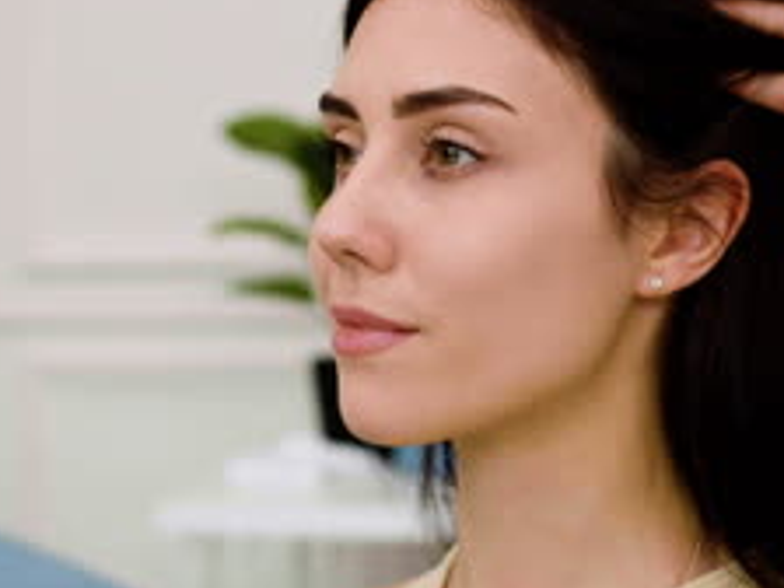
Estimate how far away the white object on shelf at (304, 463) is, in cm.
282.2
